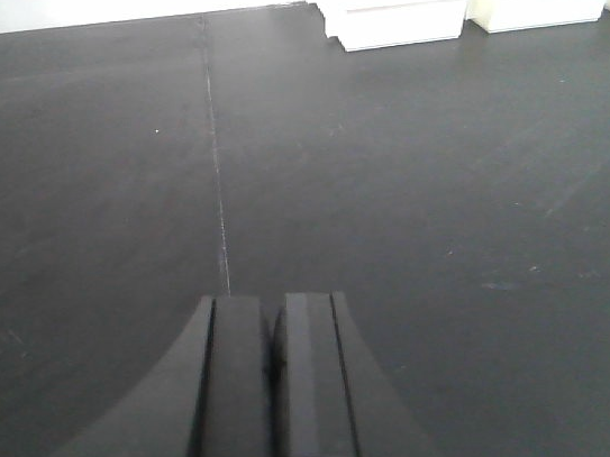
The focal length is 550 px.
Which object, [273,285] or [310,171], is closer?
[273,285]

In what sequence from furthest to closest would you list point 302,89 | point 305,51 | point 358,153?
point 305,51
point 302,89
point 358,153

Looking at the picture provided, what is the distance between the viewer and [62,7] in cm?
71.0

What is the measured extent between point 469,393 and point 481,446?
2.6 cm

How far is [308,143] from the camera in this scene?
45.5 cm

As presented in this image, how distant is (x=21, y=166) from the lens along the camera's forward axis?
445mm

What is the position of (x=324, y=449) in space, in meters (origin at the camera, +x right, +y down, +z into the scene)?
(0.002, 0.028, 0.074)

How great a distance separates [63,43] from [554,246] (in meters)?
0.605

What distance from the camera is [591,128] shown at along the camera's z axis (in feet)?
1.484

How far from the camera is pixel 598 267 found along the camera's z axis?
332 mm

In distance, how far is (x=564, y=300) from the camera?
31.4cm

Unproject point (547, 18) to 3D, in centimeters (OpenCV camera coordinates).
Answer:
(26.7, -23.3, 62.0)

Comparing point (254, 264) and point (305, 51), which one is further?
point (305, 51)

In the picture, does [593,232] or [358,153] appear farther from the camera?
[358,153]

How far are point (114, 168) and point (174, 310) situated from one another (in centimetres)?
17.2

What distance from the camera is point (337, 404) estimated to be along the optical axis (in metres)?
0.083

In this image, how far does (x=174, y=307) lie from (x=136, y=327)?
0.024m

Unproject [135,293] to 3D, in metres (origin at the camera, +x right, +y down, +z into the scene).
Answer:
(-0.101, 0.039, 0.328)

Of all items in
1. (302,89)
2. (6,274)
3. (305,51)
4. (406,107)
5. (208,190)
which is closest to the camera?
(6,274)

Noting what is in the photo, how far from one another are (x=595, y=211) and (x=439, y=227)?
0.330 ft

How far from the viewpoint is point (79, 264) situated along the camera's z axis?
349mm

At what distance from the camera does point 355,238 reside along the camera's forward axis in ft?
1.178

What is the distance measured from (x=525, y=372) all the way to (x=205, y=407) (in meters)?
0.234
